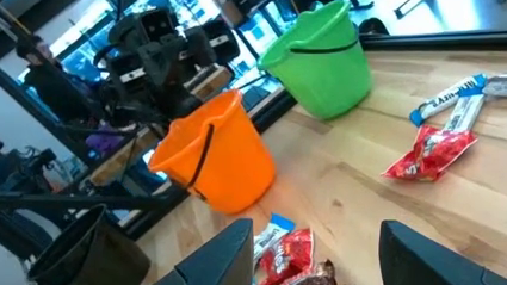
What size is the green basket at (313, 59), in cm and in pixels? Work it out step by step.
Real size: about 13.0 cm
Edges: (293, 96), (356, 31)
Size in the image = sqrt((356 - 293)^2 + (96 - 31)^2) = 91 px
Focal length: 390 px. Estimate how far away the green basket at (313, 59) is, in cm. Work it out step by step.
Depth = focal length * real size / size in the image = 390 * 13.0 / 91 = 55.7 cm
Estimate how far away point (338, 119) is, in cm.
60.6
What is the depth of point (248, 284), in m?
0.097
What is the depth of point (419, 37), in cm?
62.1
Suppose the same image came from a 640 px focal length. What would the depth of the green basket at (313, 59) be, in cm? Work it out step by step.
Depth = focal length * real size / size in the image = 640 * 13.0 / 91 = 91.4 cm
